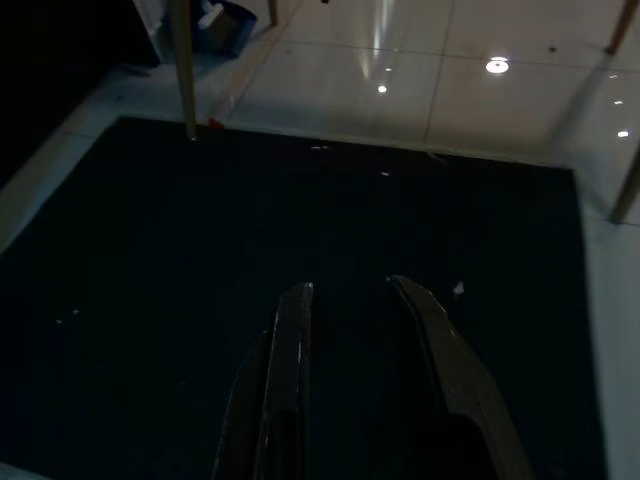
Comparing the spot at pixel column 605, row 63 and the spot at pixel column 586, row 338, the more distant object is the spot at pixel column 605, row 63.
distance from the spot at pixel column 586, row 338 to the spot at pixel column 200, row 142 is roughly 39 inches
The vector from the spot at pixel column 316, row 226 to the spot at pixel column 568, row 209 has a length of 22 inches.
Relative to the camera, the spot at pixel column 598, row 208 sits at a depth of 35 inches.
Looking through the camera, the spot at pixel column 568, row 209 is about 35 inches away.
